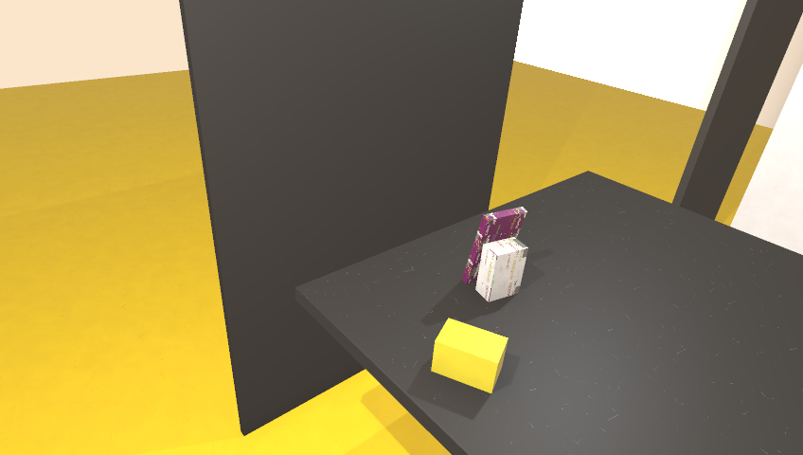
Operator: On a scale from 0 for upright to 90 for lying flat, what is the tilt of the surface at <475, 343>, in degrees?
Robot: 90
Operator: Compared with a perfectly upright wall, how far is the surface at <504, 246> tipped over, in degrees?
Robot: 90
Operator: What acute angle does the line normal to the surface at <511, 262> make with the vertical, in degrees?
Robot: 90
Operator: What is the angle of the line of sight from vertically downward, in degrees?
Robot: 60
